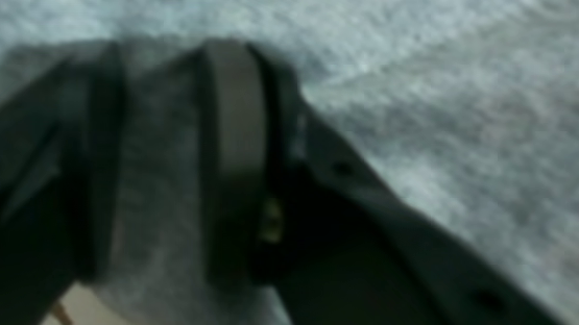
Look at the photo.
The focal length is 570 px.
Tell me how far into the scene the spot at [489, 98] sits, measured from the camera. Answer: 11.9 cm
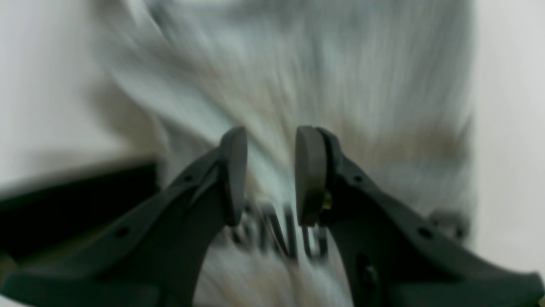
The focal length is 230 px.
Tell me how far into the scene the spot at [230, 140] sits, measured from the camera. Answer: 9.7 cm
